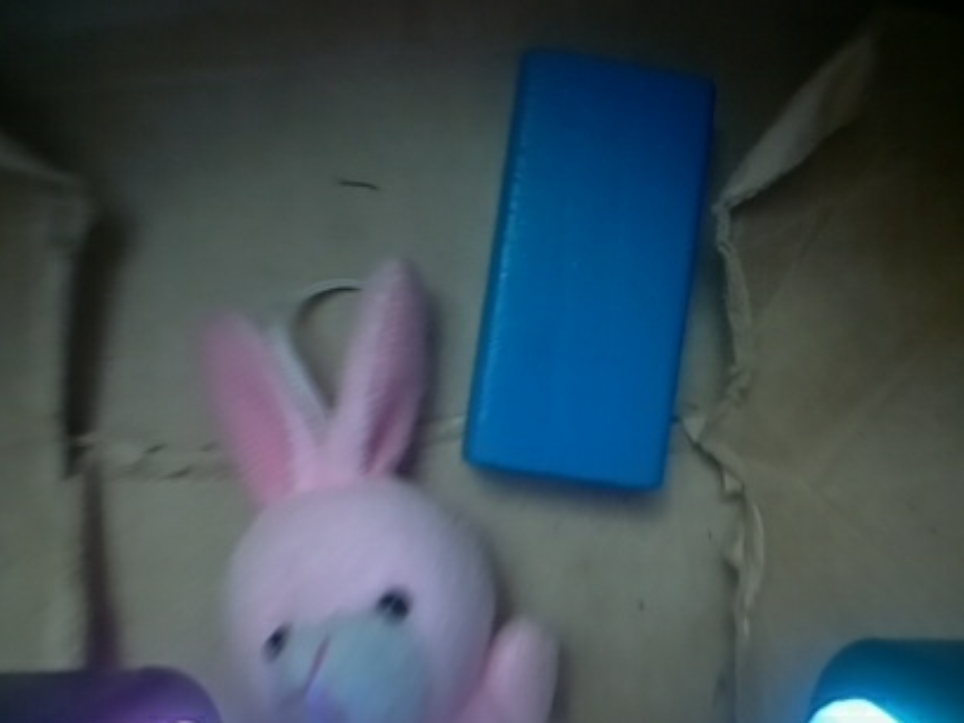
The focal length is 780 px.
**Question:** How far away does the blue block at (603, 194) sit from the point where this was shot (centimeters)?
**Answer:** 11 cm

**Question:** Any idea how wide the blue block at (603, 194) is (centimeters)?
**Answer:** 3 cm

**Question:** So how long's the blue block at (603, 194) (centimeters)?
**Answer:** 6 cm

